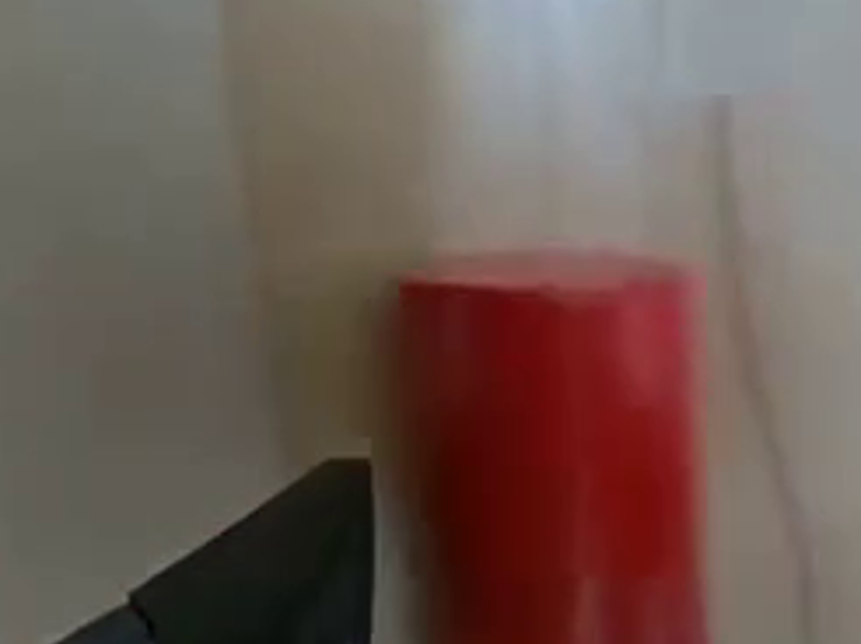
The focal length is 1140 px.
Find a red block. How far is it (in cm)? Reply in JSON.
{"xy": [540, 334], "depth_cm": 10.8}
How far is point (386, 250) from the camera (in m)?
0.123
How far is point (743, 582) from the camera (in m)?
0.137
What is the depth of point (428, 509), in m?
0.129
